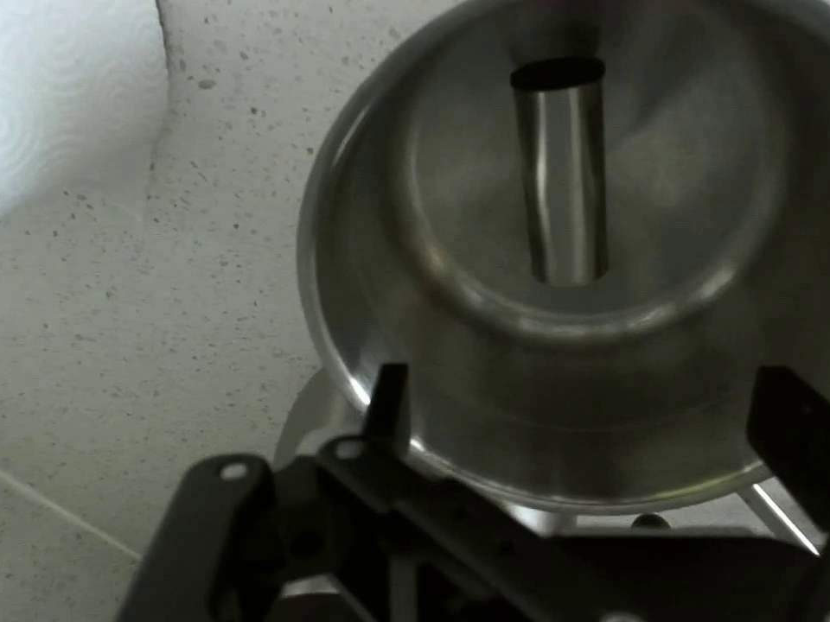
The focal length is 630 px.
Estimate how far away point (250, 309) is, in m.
0.317
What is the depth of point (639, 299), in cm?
28.4
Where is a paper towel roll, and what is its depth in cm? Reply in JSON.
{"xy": [13, 104], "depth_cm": 18.3}
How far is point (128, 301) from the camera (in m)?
0.323
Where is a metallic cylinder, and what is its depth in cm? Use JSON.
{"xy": [565, 191], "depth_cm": 23.4}
